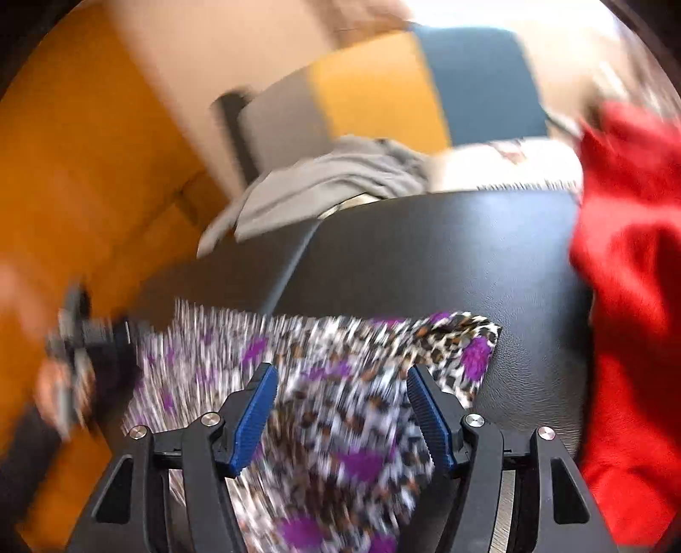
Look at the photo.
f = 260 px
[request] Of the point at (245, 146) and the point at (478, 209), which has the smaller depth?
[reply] The point at (478, 209)
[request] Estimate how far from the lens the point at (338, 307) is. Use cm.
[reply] 29.1 cm
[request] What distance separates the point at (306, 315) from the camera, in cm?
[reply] 30.1 cm
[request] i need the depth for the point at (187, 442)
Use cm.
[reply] 6.1 cm
